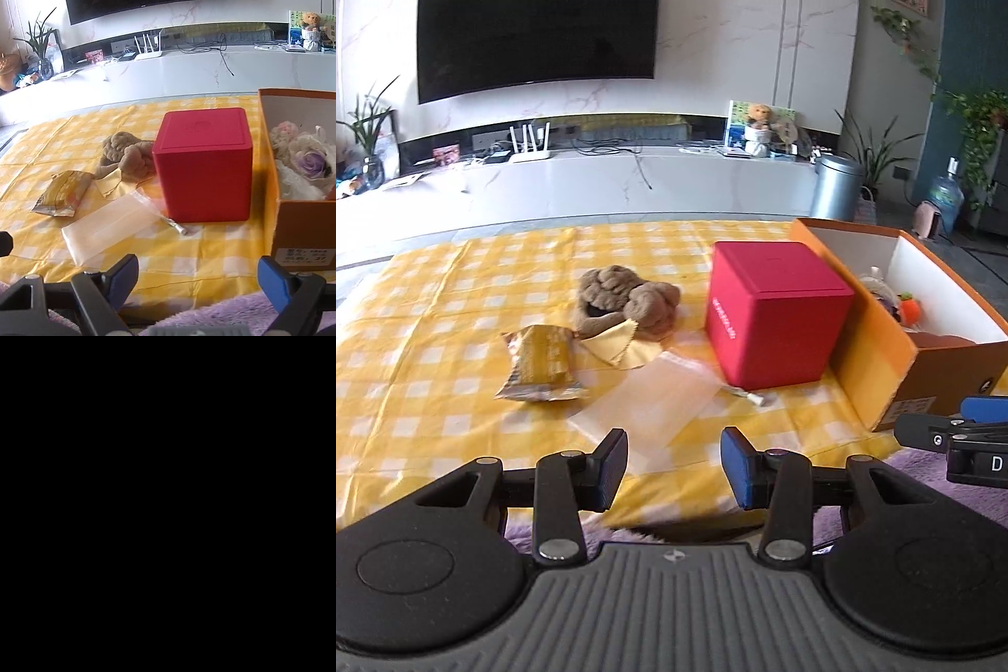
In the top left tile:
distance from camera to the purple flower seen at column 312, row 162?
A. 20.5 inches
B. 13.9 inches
B
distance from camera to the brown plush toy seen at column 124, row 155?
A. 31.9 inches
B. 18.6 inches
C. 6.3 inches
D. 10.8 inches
B
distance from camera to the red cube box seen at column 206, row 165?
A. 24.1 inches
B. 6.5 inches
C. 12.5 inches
C
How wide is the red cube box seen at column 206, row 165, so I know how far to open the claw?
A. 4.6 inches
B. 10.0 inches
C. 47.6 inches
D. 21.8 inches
A
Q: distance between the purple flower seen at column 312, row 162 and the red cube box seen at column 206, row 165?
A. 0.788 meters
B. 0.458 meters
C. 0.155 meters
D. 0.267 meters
C
